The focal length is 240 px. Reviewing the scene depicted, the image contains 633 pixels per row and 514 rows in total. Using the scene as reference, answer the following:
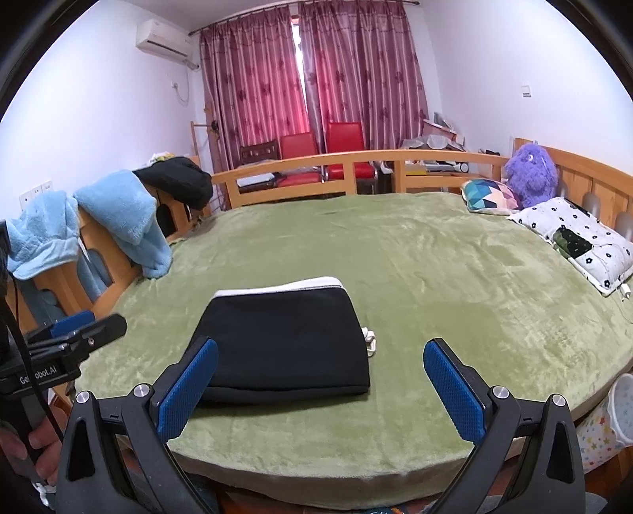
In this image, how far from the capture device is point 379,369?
15.01 inches

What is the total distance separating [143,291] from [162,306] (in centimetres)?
18.0

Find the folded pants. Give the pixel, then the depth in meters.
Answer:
[284, 339], 0.398 meters

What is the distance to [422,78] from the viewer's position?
6.252 ft

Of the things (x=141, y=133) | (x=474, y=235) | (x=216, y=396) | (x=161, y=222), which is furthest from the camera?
(x=141, y=133)

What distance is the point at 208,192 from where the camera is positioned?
3.421 ft

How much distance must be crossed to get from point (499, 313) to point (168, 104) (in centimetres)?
280.1

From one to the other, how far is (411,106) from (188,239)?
8.206 feet

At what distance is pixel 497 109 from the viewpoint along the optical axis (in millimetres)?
1160

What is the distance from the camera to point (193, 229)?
118.3cm

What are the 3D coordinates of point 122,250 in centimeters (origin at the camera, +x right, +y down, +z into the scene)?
(-76.6, -7.0, 70.3)

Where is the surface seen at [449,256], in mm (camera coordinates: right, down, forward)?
(390, -39, 669)

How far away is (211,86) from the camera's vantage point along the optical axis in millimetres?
1957

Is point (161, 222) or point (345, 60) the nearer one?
point (161, 222)

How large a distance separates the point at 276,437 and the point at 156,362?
326 mm

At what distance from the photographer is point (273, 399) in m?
0.316

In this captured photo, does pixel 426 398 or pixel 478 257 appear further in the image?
pixel 478 257

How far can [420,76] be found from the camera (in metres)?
1.869
